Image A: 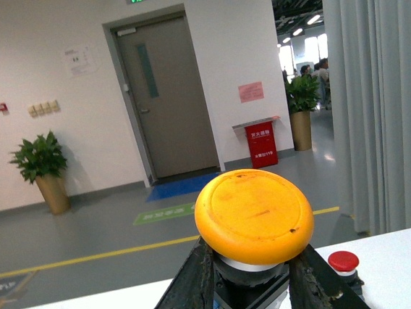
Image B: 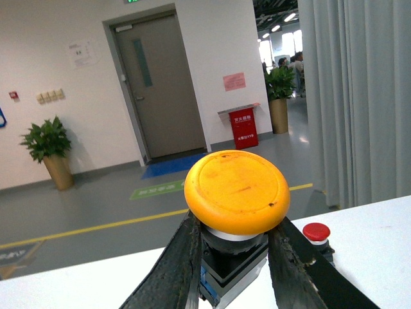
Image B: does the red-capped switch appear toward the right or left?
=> right
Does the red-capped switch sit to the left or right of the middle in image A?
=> right
